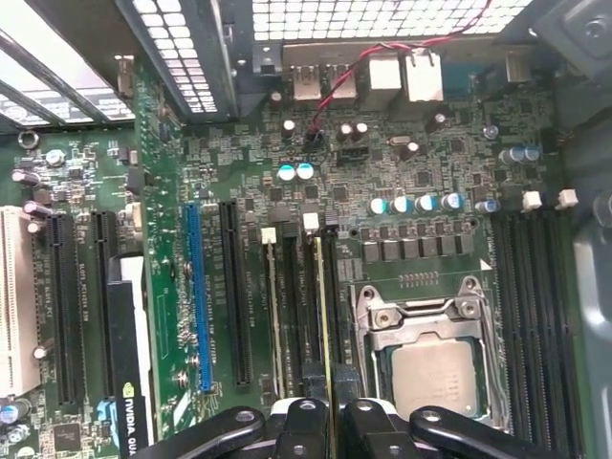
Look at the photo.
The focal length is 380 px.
<question>The CPU socket at (430,353) — depth?
A: 193 mm
B: 891 mm
C: 90 mm
D: 415 mm</question>
<answer>A: 193 mm</answer>
<question>I'd like the distance from the camera to point (214,432).
A: 90 mm
B: 49 mm</question>
<answer>A: 90 mm</answer>
<question>Checking: how far is point (72,390) from my camera right now?
A: 177 mm
B: 110 mm</question>
<answer>A: 177 mm</answer>
<question>Which has more distance from the camera: point (180,428) or point (603,341)?
A: point (180,428)
B: point (603,341)</question>
<answer>B: point (603,341)</answer>
